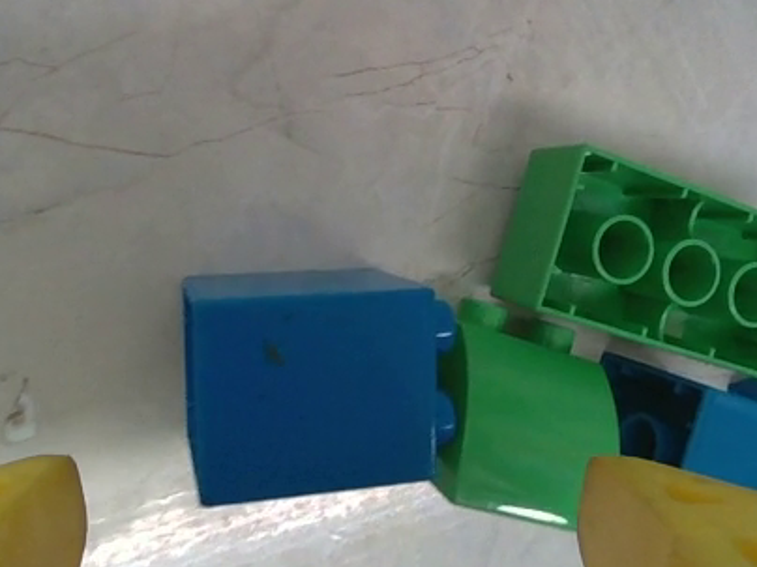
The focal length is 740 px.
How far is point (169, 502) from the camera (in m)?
0.140
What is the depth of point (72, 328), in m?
0.135
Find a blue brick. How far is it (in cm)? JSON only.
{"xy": [313, 395], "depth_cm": 11.3}
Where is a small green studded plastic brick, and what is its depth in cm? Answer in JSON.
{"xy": [534, 408], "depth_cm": 12.9}
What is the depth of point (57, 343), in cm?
13.4
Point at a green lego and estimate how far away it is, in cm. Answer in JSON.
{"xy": [623, 249], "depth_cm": 14.1}
